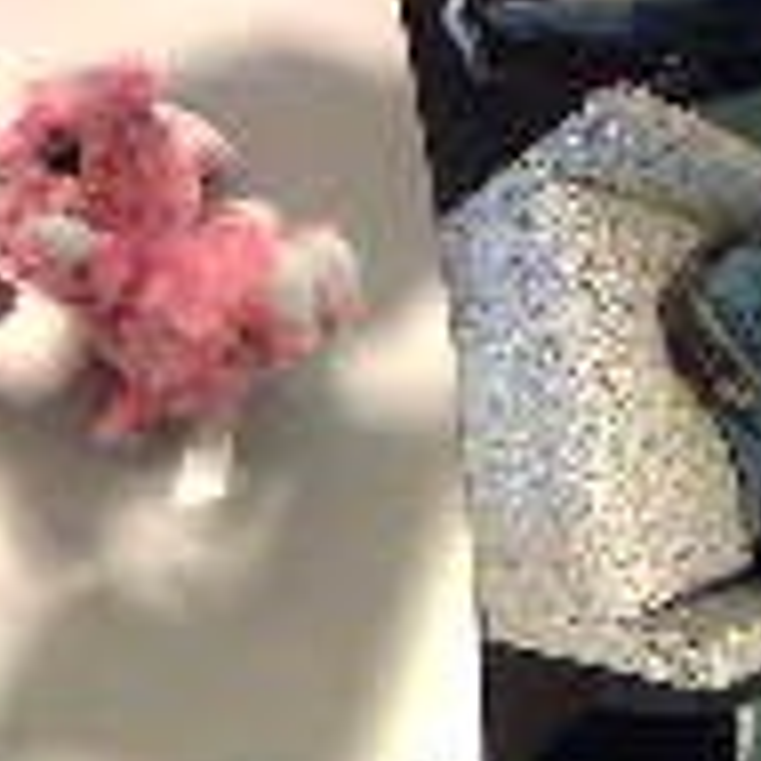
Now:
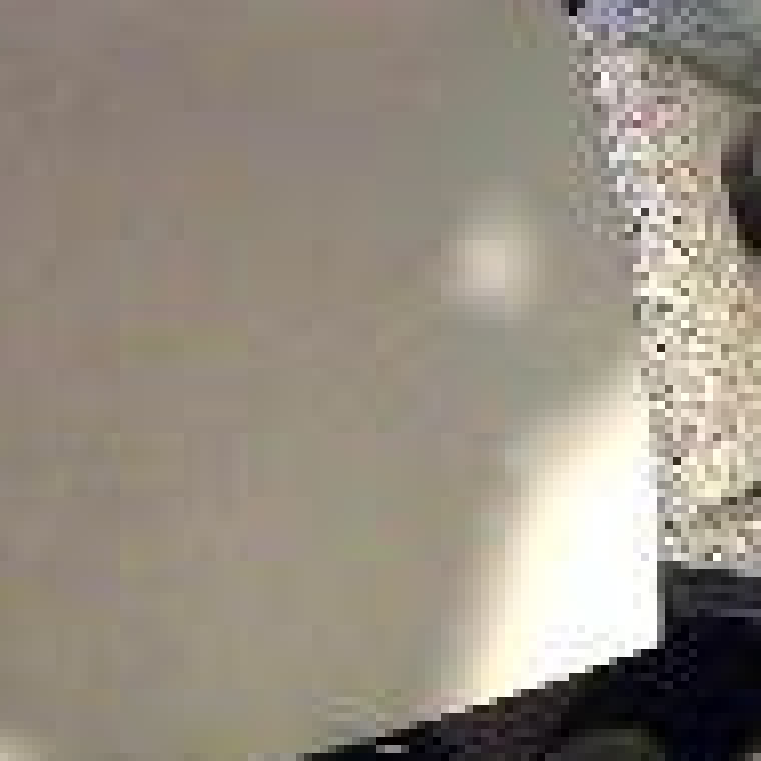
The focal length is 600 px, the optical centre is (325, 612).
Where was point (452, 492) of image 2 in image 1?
[315, 685]
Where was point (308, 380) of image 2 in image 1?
[214, 616]
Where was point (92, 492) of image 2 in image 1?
[70, 691]
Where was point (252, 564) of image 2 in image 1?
[173, 737]
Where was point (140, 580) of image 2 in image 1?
[100, 746]
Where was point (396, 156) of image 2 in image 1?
[286, 441]
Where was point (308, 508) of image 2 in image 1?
[212, 700]
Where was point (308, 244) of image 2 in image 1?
[217, 519]
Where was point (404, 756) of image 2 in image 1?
out of view
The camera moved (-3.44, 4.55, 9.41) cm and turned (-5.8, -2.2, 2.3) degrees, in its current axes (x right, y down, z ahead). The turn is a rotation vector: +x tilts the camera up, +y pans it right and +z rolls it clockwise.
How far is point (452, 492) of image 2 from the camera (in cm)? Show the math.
Same point in image 1: (315, 685)
Lens distortion: small
Without the rotation = (315, 685) rotated by (5.8, 2.2, -2.3) degrees = (340, 624)
Disparity in y = 624 - 492 = 132 px
Pixels from centre = 624 - 612 = 12 px
Depth = (focal length × move down - pixels from centre × move ahead) / disparity = (600 × 4.55 - 12 × 9.41) / 132 = (2730 - 112.92) / 132 = 2617.08 / 132 = 19.8 cm
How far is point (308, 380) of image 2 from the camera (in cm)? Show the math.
Same point in image 1: (214, 616)
Lens distortion: too large to triangulate
Estimated depth ≈ 17.2 cm
